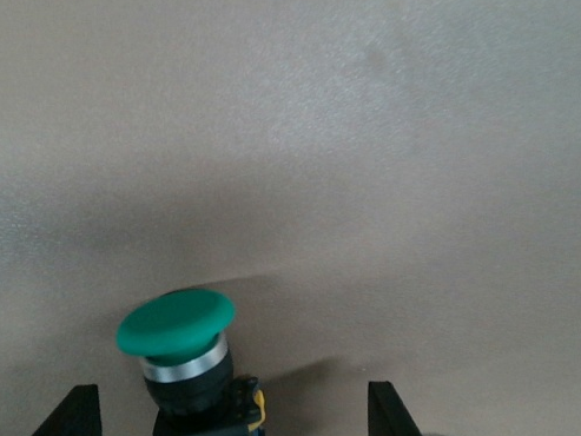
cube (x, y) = Not in the image
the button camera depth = 13.8 cm
